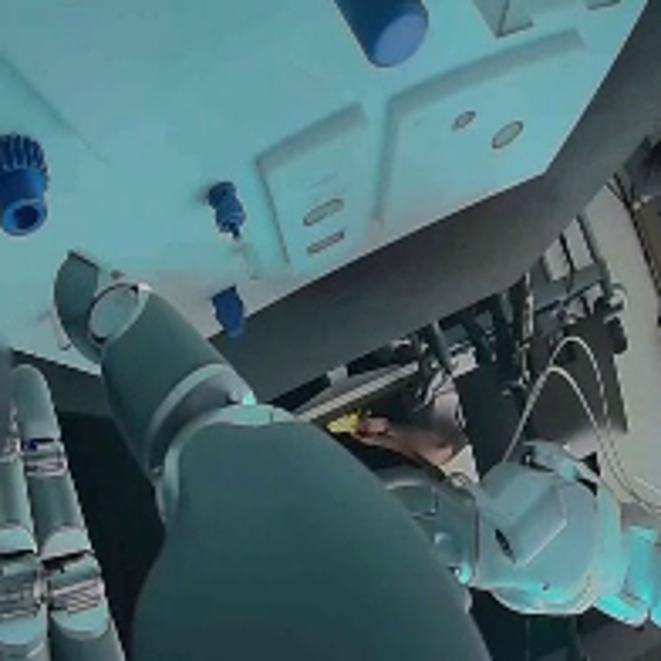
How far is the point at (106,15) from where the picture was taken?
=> Approx. 104 millimetres
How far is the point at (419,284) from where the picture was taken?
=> Approx. 529 millimetres
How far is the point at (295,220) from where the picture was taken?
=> Approx. 254 millimetres
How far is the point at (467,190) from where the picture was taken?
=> Approx. 334 millimetres
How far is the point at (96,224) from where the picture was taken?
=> Approx. 180 millimetres
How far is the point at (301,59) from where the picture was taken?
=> Approx. 163 millimetres
